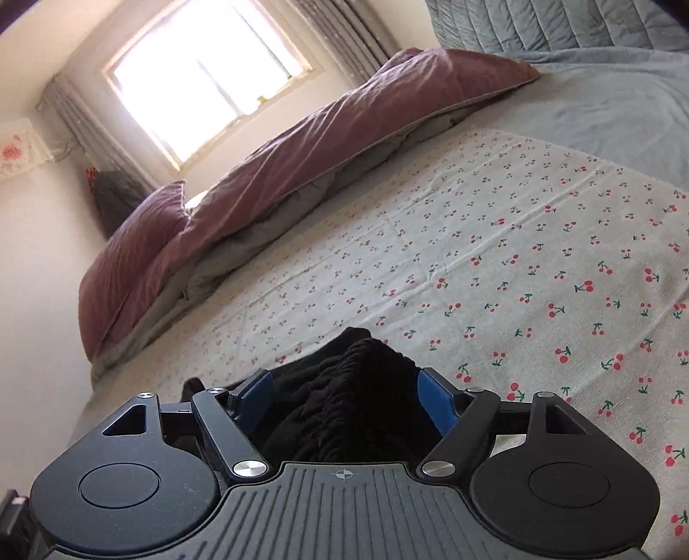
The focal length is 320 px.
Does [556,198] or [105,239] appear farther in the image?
[105,239]

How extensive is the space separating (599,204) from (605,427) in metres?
0.242

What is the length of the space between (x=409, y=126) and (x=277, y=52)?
2.098 metres

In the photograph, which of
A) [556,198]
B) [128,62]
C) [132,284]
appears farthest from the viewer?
[128,62]

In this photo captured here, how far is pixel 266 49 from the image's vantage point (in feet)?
6.292

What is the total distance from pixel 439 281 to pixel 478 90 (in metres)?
0.645

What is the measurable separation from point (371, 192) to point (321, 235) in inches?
5.63

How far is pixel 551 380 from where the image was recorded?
7.11 inches

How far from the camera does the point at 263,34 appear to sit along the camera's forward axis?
6.029ft

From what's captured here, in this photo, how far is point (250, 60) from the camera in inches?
76.57

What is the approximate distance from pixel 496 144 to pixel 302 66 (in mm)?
2250

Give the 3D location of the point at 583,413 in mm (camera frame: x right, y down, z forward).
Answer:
(147, 72, 151)

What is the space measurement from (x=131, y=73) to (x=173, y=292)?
246.0cm

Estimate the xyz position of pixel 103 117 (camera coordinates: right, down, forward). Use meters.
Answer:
(-2.016, -1.495, 1.782)

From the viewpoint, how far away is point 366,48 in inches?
71.40

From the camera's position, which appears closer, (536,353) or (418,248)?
(536,353)

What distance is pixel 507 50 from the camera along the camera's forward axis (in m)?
0.822

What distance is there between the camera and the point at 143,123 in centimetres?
197.3

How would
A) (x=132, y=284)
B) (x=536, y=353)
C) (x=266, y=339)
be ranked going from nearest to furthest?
(x=536, y=353), (x=266, y=339), (x=132, y=284)

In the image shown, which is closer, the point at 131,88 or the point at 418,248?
the point at 418,248

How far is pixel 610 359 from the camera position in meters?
0.160

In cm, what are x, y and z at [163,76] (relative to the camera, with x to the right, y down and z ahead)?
(-147.8, -179.7, 184.0)

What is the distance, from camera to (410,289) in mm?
344
